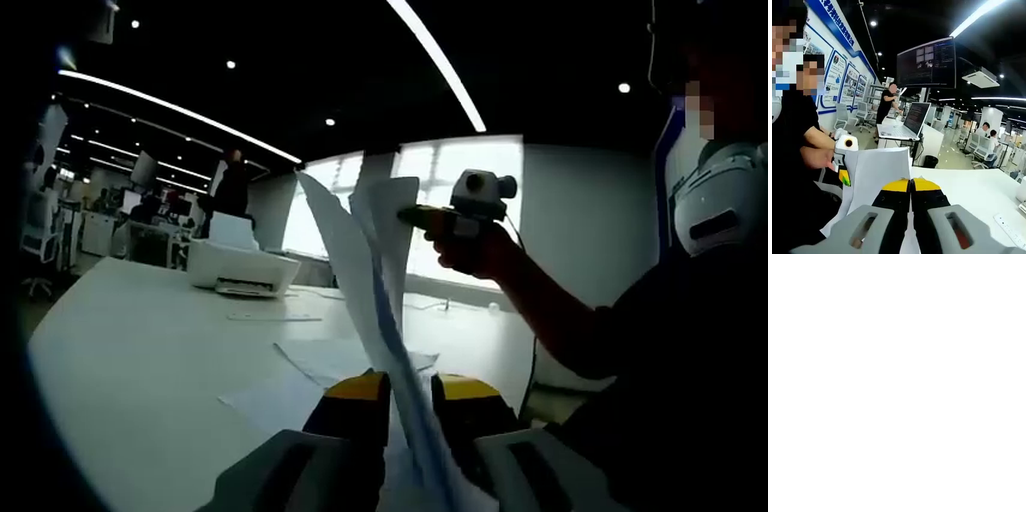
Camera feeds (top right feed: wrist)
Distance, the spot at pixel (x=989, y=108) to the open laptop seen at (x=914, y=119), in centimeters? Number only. 557.3
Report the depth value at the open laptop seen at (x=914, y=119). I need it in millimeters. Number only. 815
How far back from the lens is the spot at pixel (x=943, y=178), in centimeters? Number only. 53.9
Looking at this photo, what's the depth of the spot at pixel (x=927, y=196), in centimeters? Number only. 6.9
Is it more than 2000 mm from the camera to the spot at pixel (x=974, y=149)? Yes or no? Yes
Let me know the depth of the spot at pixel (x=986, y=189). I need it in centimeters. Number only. 41.6
